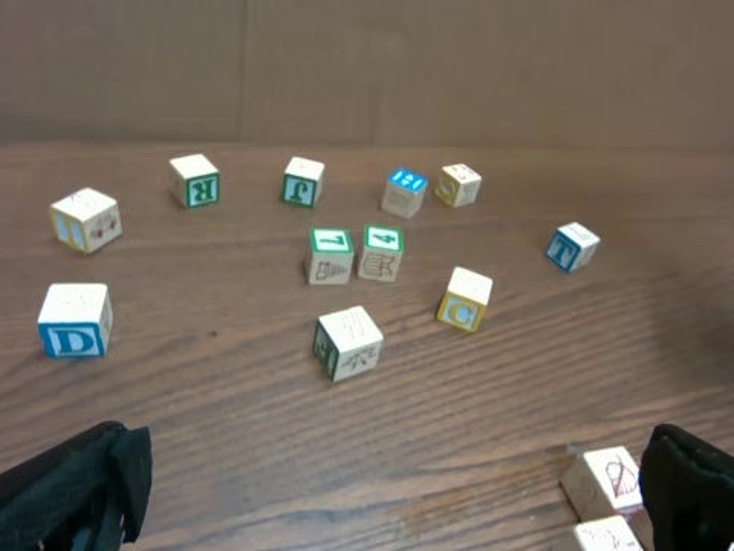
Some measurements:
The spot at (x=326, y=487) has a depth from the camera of 255 millimeters.
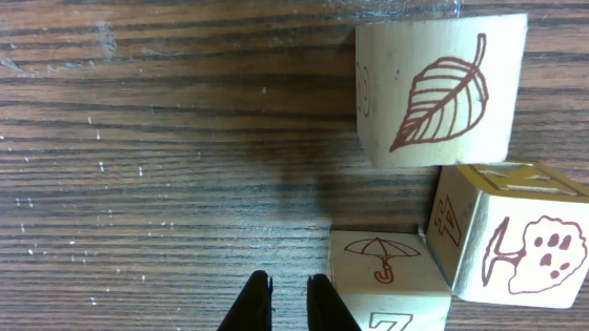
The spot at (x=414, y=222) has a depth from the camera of 112 millimeters.
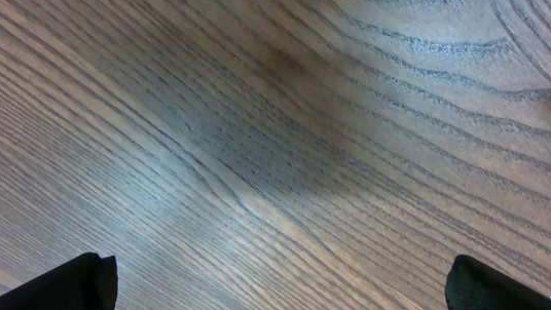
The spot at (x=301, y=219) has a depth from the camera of 177 millimeters.
